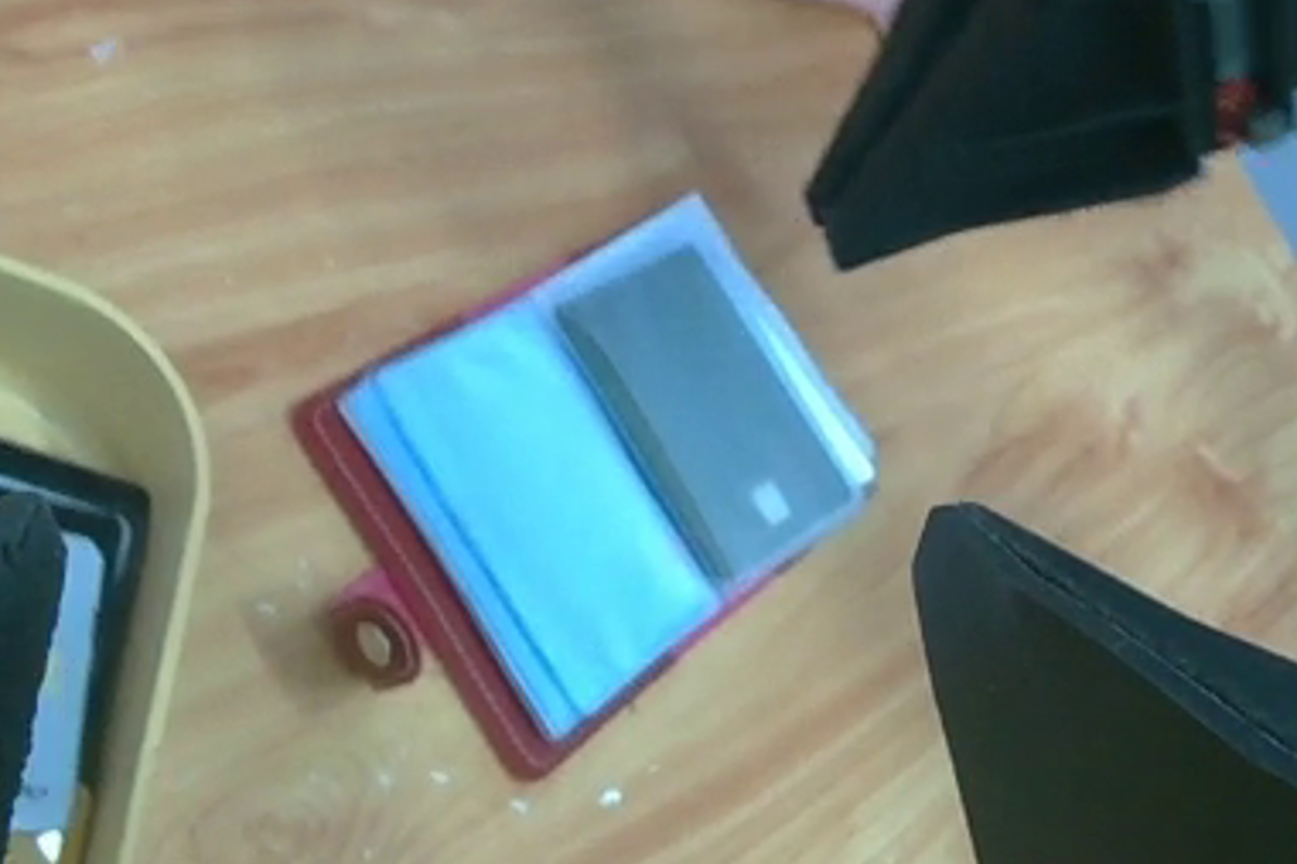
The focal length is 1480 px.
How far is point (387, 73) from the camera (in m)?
0.410
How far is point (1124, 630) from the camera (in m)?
0.105
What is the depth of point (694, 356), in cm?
40.7
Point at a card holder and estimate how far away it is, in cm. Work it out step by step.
Location: (527, 449)
Endpoints: (451, 324), (677, 649)
Size in pixels = sqrt((677 - 451)^2 + (649 - 324)^2) = 396 px
Physical size ≈ 9.9 cm
Distance = focal length * physical size / size in pixels = 1480 * 9.9 / 396 = 37.0 cm
